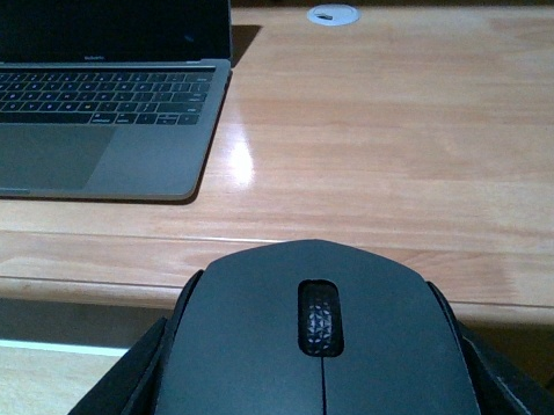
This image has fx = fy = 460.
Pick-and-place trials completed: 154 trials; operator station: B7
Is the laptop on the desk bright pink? No, it's grey.
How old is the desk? Can't tell from the photo.
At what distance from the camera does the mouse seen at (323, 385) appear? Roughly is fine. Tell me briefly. I'd say 0.08 metres.
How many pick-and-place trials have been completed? 154 trials have been completed.
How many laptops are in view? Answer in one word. One
